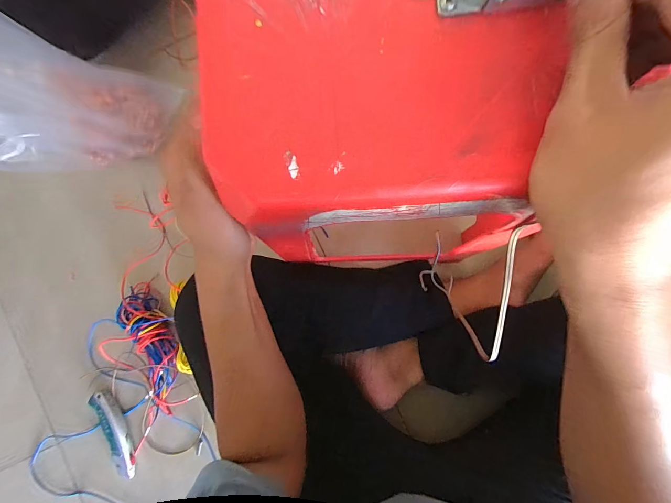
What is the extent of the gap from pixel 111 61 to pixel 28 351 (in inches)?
22.80

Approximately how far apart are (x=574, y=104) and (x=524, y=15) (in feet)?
0.212

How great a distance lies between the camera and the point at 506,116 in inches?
6.67

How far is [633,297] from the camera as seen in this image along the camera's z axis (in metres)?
0.150

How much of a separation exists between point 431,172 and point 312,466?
1.499 feet

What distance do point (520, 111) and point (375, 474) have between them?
51.8 cm

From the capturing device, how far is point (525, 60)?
0.551 feet

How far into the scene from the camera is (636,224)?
0.132 meters

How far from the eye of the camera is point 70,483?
0.607 metres

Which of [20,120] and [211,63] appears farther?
[20,120]

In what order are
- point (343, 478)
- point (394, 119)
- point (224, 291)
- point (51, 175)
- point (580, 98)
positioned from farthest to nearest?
point (51, 175)
point (343, 478)
point (224, 291)
point (394, 119)
point (580, 98)

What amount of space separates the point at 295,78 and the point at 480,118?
0.325ft

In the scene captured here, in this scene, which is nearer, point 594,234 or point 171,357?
point 594,234

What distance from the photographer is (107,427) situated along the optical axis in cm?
59.9

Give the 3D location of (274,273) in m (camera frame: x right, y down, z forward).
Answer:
(-0.081, 0.030, 0.450)

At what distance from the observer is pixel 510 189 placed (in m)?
0.176

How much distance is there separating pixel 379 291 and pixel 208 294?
0.983 feet

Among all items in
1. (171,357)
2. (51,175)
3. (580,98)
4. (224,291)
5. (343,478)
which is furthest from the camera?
(51,175)

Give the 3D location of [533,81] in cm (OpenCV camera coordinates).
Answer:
(9.8, -8.4, 16.6)

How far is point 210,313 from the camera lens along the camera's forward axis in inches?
11.21

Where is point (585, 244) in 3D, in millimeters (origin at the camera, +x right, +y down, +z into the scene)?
(110, -3, 147)

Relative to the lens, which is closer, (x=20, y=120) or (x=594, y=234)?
(x=594, y=234)

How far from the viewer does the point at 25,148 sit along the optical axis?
49.5 centimetres
